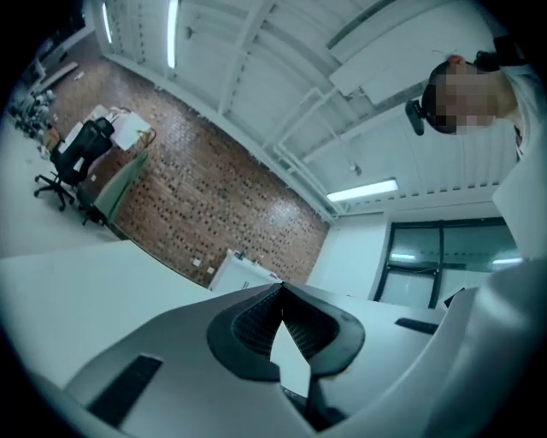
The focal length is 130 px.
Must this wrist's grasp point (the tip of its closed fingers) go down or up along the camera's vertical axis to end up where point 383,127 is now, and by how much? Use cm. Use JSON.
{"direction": "up", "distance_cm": 121.1}

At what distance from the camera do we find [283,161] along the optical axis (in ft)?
8.136

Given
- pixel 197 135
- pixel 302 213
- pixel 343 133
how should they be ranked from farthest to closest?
pixel 302 213 > pixel 197 135 > pixel 343 133

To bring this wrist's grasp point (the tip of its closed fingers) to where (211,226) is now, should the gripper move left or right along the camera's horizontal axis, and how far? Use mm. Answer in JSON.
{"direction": "left", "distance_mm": 1041}

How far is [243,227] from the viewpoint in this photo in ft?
6.880

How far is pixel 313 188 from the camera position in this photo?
274.8 centimetres

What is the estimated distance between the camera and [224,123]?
1.949 m

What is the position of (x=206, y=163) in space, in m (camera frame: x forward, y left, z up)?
(1.850, 1.174, 0.907)

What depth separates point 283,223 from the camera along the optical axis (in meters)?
2.464

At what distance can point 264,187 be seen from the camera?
2.321 metres

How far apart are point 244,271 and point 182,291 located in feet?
4.481

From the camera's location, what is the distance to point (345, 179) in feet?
7.274

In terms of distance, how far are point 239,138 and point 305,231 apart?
7.367ft

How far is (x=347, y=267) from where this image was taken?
209.9cm

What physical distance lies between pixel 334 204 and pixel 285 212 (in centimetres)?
107.6

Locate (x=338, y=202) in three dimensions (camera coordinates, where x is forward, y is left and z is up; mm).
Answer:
(2645, -1282, 374)

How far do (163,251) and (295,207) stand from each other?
2.415 meters

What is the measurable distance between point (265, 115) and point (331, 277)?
3134 millimetres

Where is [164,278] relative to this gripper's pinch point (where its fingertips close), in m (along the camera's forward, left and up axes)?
(0.197, 0.365, -0.131)

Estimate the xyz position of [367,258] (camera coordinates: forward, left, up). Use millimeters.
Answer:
(1890, -1489, -663)

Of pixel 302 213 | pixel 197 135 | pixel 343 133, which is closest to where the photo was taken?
pixel 343 133

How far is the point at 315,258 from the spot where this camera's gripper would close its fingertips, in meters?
2.939

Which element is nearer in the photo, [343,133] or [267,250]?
[343,133]

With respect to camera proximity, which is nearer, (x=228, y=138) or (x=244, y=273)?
(x=244, y=273)

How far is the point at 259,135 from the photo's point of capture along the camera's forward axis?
2.294m

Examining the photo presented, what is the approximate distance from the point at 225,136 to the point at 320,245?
118.02 inches

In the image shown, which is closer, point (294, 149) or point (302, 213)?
point (294, 149)
